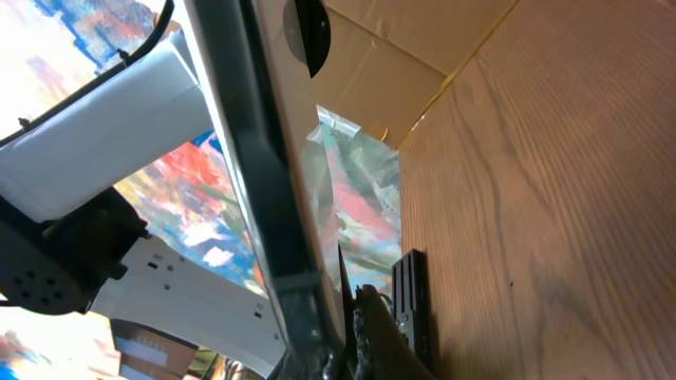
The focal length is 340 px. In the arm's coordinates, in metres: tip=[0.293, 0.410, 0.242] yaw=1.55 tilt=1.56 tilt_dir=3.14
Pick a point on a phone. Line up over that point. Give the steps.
Phone: at (259, 147)
Spot straight below the gripper: below the image
Error right in the image ≈ 0.042 m
Error up in the image ≈ -0.021 m (measured in the arm's xy plane; from this camera angle, the point appears above the landing spot)
Image right, in the arm's axes = (cos(yaw), sin(yaw)) = (cos(1.55), sin(1.55)) = (0.021, 1.000)
Image up, in the arm's axes = (-sin(yaw), cos(yaw)) = (-1.000, 0.021)
Move = error right · image right + error up · image up = 0.042 · (0.021, 1.000) + (-0.021) · (-1.000, 0.021) = (0.022, 0.042) m
Goal = tip + move = (0.293, 0.410) + (0.022, 0.042) = (0.315, 0.452) m
Distance to move = √(0.022² + 0.042²) = 0.047 m
Lined up before moving (within 0.02 m)? 0.047 ≥ 0.02, so no
